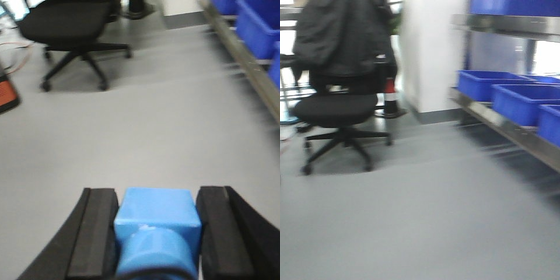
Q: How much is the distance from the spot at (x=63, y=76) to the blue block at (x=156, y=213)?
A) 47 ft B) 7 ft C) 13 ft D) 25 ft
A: B
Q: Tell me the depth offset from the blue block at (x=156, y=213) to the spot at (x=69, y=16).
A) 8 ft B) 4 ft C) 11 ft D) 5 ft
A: D
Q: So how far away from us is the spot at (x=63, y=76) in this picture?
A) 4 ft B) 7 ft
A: B
